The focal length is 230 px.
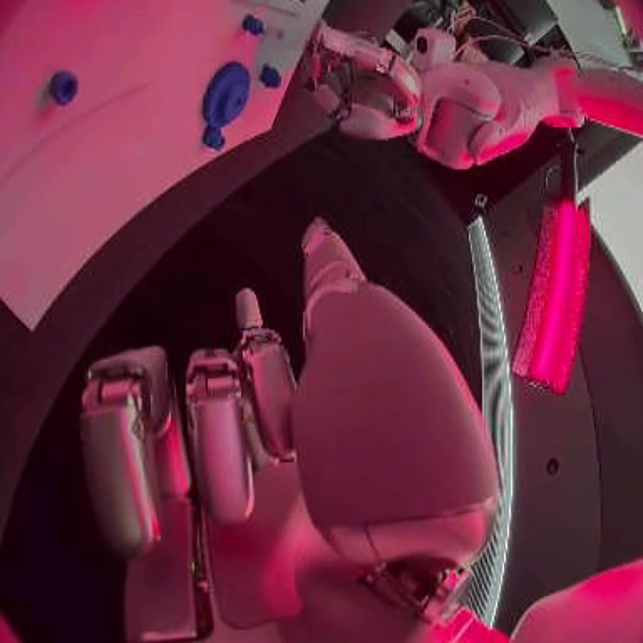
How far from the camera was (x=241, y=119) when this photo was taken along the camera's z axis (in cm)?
24.6

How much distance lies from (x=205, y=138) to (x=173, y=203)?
84 millimetres

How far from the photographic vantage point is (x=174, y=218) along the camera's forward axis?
0.264m

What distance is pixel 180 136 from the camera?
0.168 metres

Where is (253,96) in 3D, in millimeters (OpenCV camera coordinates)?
(-86, -235, 230)

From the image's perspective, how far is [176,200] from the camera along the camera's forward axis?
242 millimetres

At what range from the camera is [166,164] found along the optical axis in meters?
0.177

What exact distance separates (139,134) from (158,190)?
0.072m

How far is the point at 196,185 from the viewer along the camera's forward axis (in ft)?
0.868

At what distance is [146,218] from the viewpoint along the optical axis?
0.671 ft

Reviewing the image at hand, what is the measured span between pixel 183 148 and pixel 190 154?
17mm

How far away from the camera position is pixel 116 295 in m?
0.216

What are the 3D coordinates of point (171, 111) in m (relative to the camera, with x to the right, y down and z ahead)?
(-0.129, -0.148, 0.137)

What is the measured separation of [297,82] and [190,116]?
0.748ft

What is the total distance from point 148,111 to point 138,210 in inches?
3.56

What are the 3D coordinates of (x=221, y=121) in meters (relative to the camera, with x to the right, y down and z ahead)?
(-0.105, -0.173, 0.191)

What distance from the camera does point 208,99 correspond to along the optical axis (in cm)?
16.1
